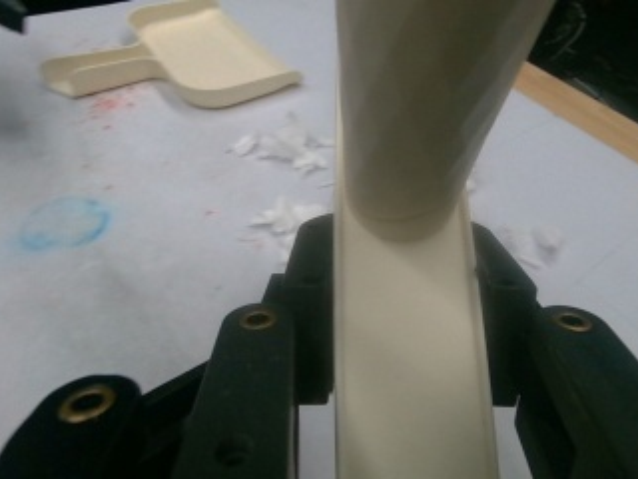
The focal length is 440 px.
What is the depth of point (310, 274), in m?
0.08
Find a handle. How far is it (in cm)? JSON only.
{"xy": [78, 74], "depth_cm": 33.7}
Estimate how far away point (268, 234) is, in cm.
27.6
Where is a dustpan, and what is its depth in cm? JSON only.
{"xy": [194, 50], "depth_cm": 41.1}
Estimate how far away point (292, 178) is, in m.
0.31
